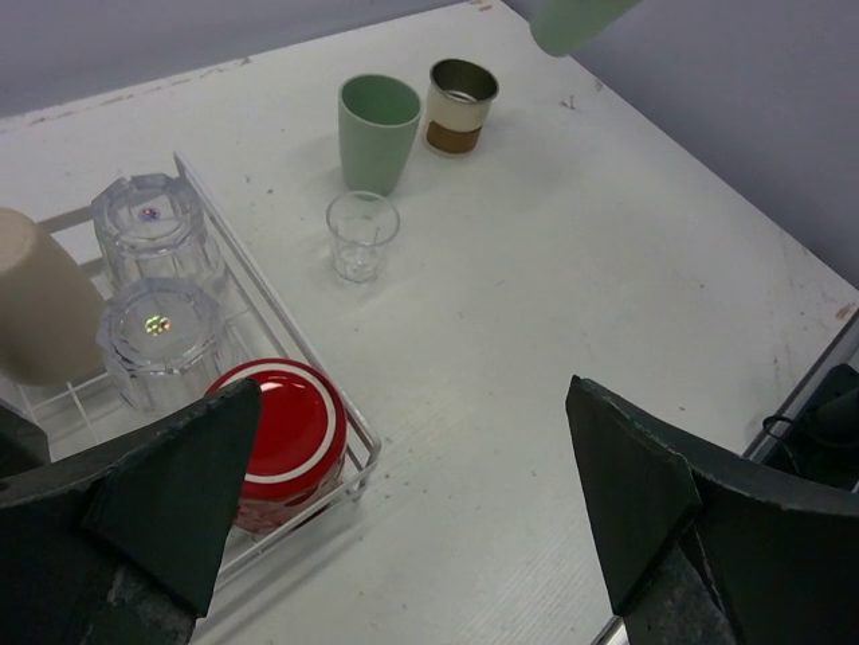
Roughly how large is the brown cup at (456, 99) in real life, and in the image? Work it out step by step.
True size ≈ 10.3 cm
Opposite edges: (435, 150), (472, 63)
Size in pixels = √((472 − 435)² + (150 − 63)²) = 95 px
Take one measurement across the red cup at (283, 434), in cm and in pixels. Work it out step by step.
True size ≈ 8.9 cm
Opposite edges: (267, 359), (300, 513)
Size in pixels = √((300 − 267)² + (513 − 359)²) = 157 px
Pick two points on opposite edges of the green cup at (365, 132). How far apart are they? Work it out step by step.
True size ≈ 6.7 cm
Opposite edges: (340, 128), (412, 140)
Size in pixels = √((412 − 340)² + (140 − 128)²) = 73 px
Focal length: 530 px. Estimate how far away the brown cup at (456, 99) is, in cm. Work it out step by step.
Depth = focal length × true size ÷ size in pixels = 530 × 10.3 ÷ 95 = 57.5 cm
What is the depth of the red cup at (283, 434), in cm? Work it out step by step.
Depth = focal length × true size ÷ size in pixels = 530 × 8.9 ÷ 157 = 30.0 cm
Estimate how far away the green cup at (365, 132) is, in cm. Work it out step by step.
Depth = focal length × true size ÷ size in pixels = 530 × 6.7 ÷ 73 = 48.6 cm
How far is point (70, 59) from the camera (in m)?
0.54
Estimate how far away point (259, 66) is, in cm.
62.8
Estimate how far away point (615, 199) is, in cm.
63.9
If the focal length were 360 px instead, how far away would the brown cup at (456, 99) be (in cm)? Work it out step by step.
Depth = focal length × true size ÷ size in pixels = 360 × 10.3 ÷ 95 = 39.0 cm
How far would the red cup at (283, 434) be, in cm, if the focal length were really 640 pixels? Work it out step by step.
Depth = focal length × true size ÷ size in pixels = 640 × 8.9 ÷ 157 = 36.3 cm
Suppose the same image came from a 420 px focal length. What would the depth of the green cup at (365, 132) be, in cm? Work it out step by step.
Depth = focal length × true size ÷ size in pixels = 420 × 6.7 ÷ 73 = 38.5 cm
